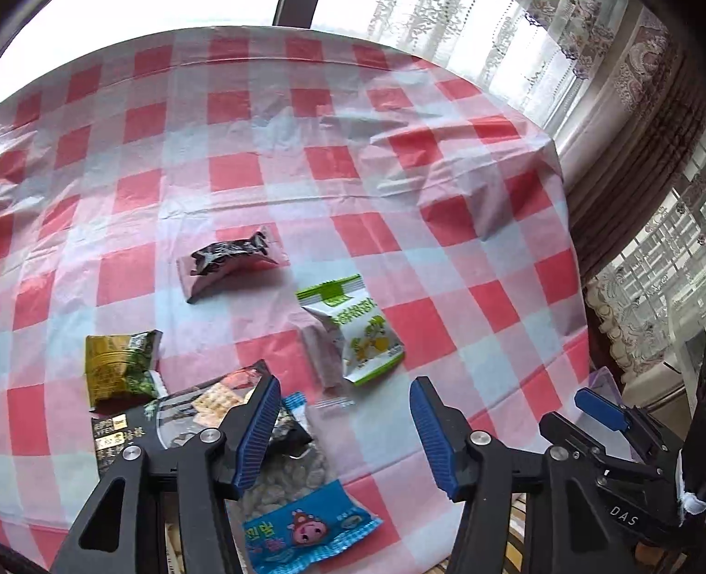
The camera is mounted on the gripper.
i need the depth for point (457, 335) 23.6 centimeters
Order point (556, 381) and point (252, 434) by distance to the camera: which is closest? point (252, 434)
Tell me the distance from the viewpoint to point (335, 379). 17.5 centimeters
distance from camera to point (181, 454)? 5.9 centimeters
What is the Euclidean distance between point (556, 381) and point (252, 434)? 31.4 centimeters
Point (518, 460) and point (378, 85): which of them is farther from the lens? point (378, 85)
